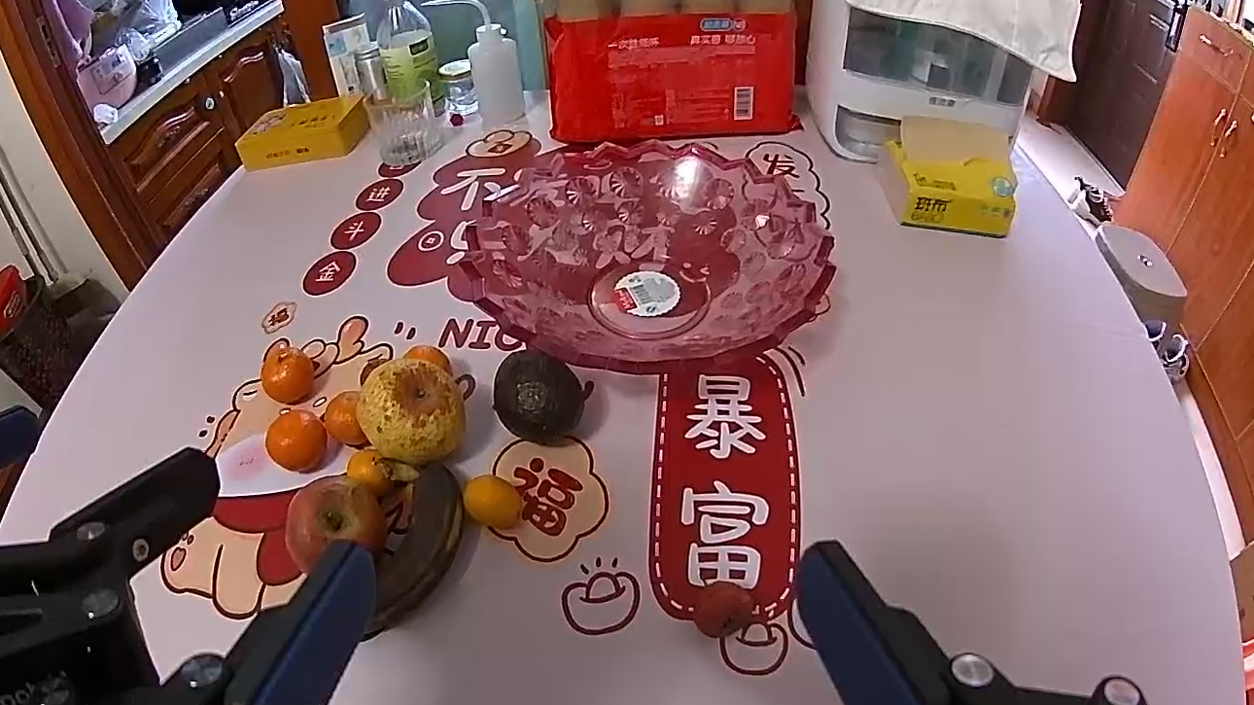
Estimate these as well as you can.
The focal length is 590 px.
Q: If the avocado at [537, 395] should be pushed toward the red apple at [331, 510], do the fingers go on its left or right side in the camera image?
[a] left
[b] right
A: b
Q: If the red apple slid into the avocado, which way would the avocado get knocked from the camera's view, right or left?
[a] right
[b] left
A: a
Q: To drag the yellow tissue box at [969, 193] toward the centre of the photo, which way should it be pulled, left or right?
[a] right
[b] left
A: b
